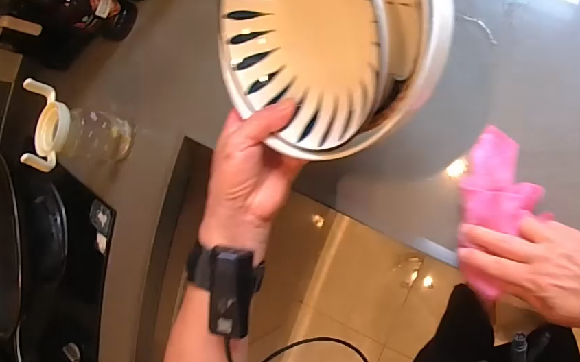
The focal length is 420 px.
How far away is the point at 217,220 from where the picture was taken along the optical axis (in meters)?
0.351

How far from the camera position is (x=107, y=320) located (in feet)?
2.158

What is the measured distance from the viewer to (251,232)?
13.98 inches

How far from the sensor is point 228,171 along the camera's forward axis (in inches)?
13.41

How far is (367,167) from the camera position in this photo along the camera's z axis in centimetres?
45.5

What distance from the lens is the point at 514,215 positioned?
35.1 centimetres

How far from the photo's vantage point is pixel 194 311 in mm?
340

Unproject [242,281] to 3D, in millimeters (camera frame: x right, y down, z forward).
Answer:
(-38, 73, 312)

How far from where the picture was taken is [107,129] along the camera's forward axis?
1.884 feet

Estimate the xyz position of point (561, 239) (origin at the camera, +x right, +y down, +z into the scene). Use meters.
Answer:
(0.239, 0.049, 0.315)

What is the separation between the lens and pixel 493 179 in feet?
1.230
